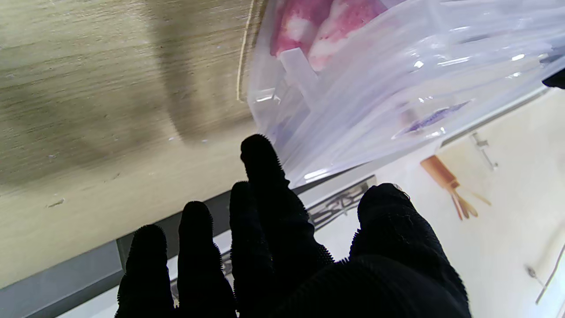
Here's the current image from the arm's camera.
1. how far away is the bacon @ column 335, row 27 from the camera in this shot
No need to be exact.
approx. 13 cm
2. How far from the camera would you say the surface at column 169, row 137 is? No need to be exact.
approx. 19 cm
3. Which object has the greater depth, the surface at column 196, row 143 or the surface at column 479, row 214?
the surface at column 479, row 214
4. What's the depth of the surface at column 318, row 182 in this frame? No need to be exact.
approx. 51 cm
